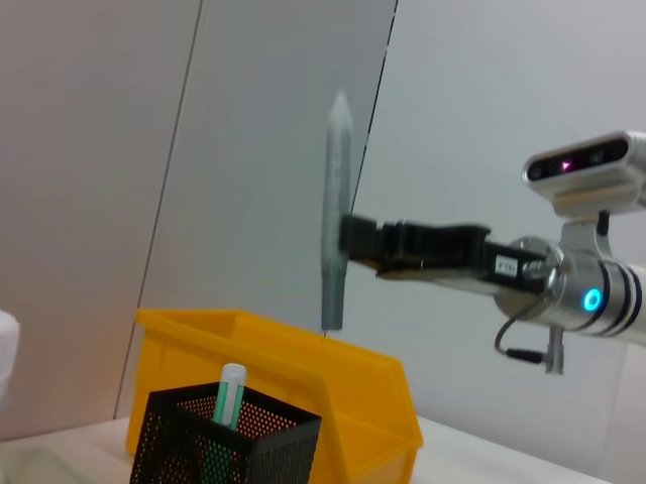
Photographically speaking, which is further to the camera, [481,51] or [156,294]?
[481,51]

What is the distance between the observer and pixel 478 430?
855 millimetres

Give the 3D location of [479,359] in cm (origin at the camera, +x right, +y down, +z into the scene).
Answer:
(23.0, 16.1, 86.7)

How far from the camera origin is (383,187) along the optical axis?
3.113 ft

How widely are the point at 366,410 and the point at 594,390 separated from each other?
1.356 ft

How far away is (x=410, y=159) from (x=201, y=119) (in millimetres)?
409

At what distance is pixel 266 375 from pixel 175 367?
0.284ft

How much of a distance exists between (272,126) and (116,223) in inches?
9.88

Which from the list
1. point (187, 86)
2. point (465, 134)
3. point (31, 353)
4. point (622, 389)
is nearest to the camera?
point (31, 353)

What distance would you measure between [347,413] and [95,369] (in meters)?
0.230

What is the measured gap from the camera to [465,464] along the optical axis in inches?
27.17

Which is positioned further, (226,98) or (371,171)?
(371,171)

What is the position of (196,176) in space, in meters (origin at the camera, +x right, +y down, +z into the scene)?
(-0.122, -0.069, 0.627)

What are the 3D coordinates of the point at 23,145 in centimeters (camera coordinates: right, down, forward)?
(-21.6, -7.3, 45.9)

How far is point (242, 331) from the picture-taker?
0.608m

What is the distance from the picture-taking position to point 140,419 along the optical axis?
50.1 centimetres

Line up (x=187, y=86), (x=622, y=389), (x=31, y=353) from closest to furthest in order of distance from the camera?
(x=31, y=353), (x=187, y=86), (x=622, y=389)

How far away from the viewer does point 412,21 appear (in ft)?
3.126

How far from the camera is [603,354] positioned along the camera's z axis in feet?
2.642

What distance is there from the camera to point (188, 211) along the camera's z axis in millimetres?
626

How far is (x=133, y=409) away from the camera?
1.660ft

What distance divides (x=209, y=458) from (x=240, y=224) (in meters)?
0.420

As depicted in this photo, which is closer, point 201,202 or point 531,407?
point 201,202
